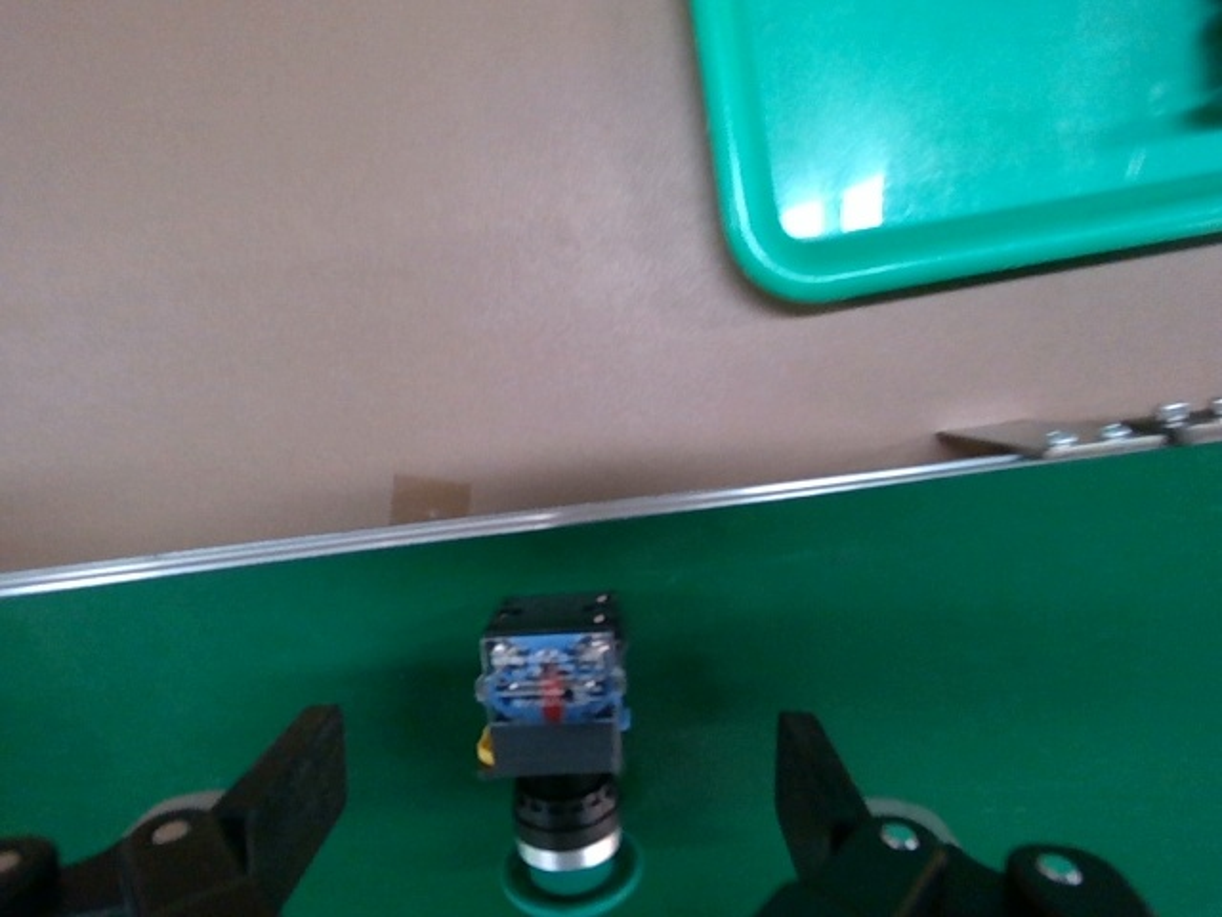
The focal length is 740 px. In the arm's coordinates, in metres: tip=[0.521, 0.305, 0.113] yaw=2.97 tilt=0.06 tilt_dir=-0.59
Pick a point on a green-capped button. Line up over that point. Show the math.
Green-capped button: pixel (554, 736)
Spot straight below the gripper: (569, 722)
Gap right in the image ≈ -0.003 m
Gap up in the image ≈ -0.004 m
Image right, in the arm's axes = (cos(yaw), sin(yaw)) = (cos(2.97), sin(2.97)) = (-0.985, 0.171)
Image up, in the arm's axes = (-sin(yaw), cos(yaw)) = (-0.171, -0.985)
Move = gap right · image right + gap up · image up = -0.003 · (-0.985, 0.171) + (-0.004) · (-0.171, -0.985) = (0.004, 0.003) m
Target = tip + move = (0.521, 0.305) + (0.004, 0.003) = (0.525, 0.308) m
Length of the move = √(0.004² + 0.003²) = 0.005 m
Already lined up (within 0.02 m)? 0.005 < 0.02, so yes
